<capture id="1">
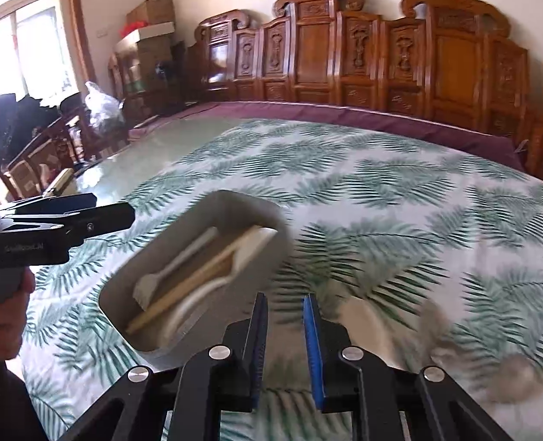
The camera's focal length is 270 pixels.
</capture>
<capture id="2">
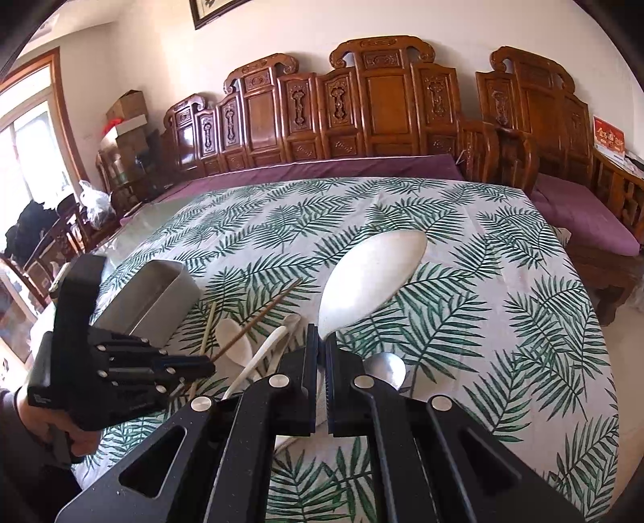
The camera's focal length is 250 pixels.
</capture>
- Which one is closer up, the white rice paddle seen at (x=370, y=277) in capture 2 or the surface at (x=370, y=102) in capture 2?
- Pretty sure it's the white rice paddle seen at (x=370, y=277) in capture 2.
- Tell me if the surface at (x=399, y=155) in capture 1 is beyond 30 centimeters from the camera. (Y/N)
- Y
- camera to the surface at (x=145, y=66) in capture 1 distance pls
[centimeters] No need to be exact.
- That's 154 centimeters.
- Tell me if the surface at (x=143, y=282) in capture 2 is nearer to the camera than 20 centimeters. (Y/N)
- N
